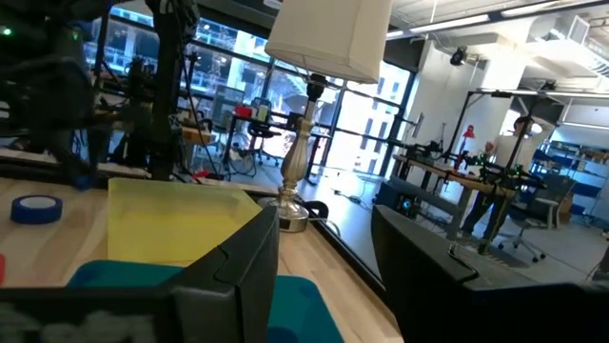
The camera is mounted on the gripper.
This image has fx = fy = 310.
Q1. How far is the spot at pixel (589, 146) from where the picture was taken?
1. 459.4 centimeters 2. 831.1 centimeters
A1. 1

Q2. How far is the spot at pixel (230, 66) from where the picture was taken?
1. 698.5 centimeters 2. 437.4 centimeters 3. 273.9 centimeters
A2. 2

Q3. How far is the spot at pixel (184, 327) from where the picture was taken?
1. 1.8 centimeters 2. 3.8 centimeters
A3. 2

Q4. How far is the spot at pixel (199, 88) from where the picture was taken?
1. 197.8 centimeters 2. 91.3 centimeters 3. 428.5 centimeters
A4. 3

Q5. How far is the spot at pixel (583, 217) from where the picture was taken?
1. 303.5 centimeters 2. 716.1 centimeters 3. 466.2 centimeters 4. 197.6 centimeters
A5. 3

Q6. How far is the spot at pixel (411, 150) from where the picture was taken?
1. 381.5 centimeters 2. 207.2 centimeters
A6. 1

